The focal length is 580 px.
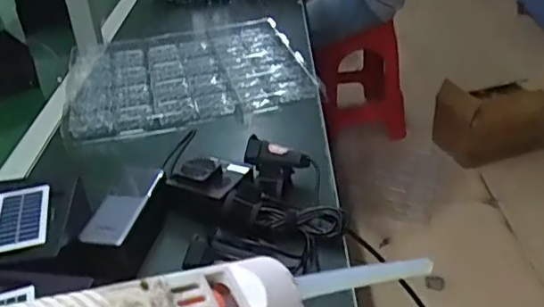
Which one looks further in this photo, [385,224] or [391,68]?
[391,68]

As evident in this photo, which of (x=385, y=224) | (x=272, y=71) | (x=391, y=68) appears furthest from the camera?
(x=391, y=68)

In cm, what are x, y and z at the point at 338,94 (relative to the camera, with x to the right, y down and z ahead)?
(25.5, -22.8, 221.9)

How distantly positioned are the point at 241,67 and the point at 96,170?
1.027 feet

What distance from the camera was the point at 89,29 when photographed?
1046 mm

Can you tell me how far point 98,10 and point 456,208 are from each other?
1335mm

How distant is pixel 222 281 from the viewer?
0.814 ft

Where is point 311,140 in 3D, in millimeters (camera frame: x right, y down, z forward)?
(60, -20, 874)

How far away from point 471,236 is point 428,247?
0.17m

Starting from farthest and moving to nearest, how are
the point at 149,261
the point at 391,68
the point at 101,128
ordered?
1. the point at 391,68
2. the point at 101,128
3. the point at 149,261

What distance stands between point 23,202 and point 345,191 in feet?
4.89

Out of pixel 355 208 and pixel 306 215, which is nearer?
pixel 306 215

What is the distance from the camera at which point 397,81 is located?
211.0 cm

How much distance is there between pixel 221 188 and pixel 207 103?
0.28m

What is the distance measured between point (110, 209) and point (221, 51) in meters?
0.52

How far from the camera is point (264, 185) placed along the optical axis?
0.66 m

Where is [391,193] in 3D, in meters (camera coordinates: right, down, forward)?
(0.397, 0.131, 1.913)

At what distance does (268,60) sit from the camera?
99.7 centimetres

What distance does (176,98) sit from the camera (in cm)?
91.2

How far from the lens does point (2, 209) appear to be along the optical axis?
565 millimetres

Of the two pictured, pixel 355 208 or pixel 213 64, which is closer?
pixel 213 64

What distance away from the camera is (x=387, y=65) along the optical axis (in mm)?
2236

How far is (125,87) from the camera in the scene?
3.088ft
